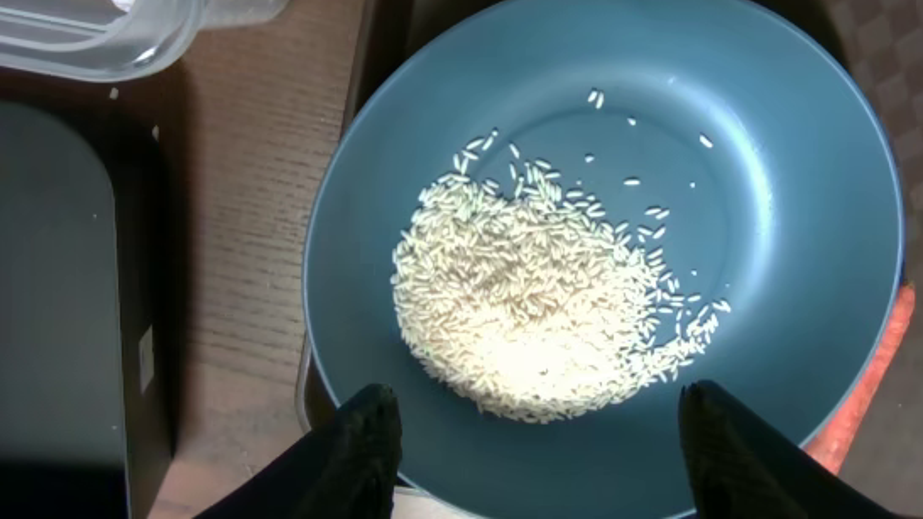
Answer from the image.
Viewed through the wrist-mounted camera, the light-blue bowl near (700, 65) is displaced vertically from the gripper's boresight by thirty-five millimetres up.
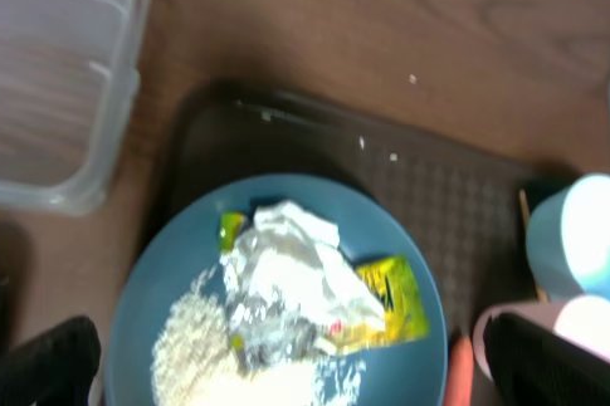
Viewed through the wrist-mounted camera, the light-blue bowl near (404, 377) is displaced vertically from the gripper's boresight by one hundred fifty-eight millimetres down.
